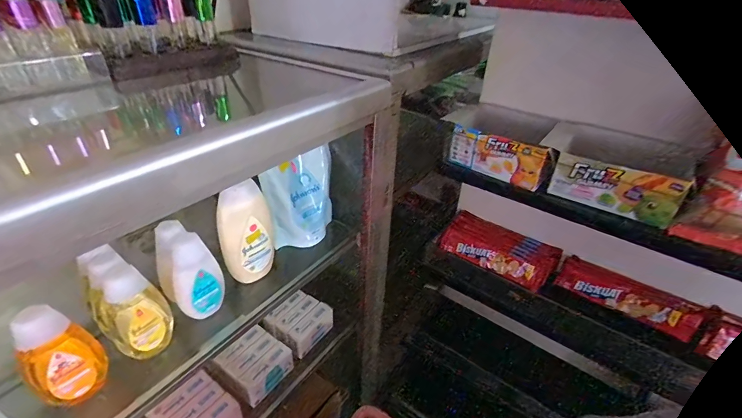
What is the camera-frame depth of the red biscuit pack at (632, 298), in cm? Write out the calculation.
Opposite edges: (558, 270), (700, 326)
Actual size across the view ≈ 25.9 cm
Apparent size = √((700 − 558)² + (326 − 270)²) = 153 px
Focal length ≈ 360 px
Distance from the camera = focal length × actual size ÷ apparent size = 360 × 25.9 ÷ 153 = 60.9 cm
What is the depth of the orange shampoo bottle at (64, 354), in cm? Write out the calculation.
Opposite edges: (16, 314), (94, 394)
Actual size across the view ≈ 10.5 cm
Apparent size = √((94 − 16)² + (394 − 314)²) = 112 px
Distance from the camera = focal length × actual size ÷ apparent size = 360 × 10.5 ÷ 112 = 33.8 cm
